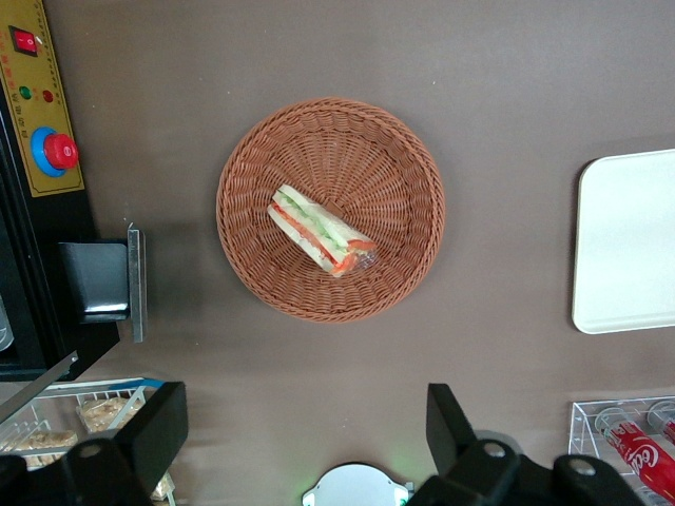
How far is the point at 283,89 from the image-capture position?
53.2cm

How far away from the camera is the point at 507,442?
699 millimetres

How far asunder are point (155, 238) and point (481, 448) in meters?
0.58

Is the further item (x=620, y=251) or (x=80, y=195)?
(x=620, y=251)

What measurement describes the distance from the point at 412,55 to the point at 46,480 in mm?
547

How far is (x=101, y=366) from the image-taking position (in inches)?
26.08

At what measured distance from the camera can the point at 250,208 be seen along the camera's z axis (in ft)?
1.85

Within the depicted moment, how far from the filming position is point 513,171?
559 mm

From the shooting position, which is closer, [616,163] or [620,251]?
[616,163]

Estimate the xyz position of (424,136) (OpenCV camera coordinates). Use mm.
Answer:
(113, -163, 547)

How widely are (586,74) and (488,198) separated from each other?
7.62 inches

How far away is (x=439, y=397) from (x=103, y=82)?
1.947ft

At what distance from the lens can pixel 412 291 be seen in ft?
2.02

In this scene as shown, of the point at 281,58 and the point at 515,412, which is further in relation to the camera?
the point at 515,412

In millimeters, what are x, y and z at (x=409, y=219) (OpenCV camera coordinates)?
(96, -54, 565)

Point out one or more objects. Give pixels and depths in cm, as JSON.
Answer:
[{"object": "sandwich", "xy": [319, 229], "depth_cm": 48.8}, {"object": "basket", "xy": [389, 170], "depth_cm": 54.6}]

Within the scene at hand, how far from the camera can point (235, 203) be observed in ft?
1.77

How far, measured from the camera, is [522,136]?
54.5 cm
